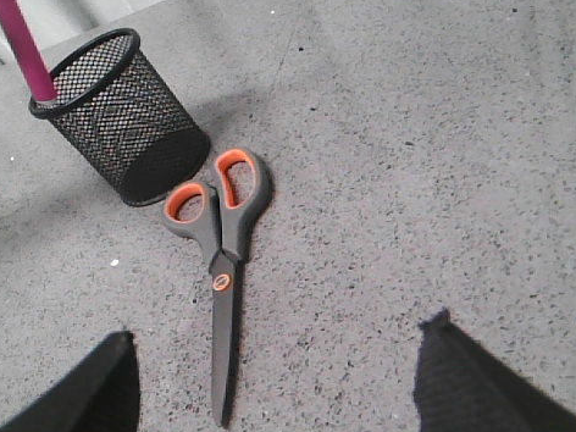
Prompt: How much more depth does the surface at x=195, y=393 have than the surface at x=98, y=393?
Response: By about 21.1 cm.

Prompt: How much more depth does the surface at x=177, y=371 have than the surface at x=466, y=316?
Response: By about 5.9 cm.

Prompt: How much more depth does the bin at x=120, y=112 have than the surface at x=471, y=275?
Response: By about 12.8 cm.

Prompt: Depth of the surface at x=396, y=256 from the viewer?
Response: 29.7 cm.

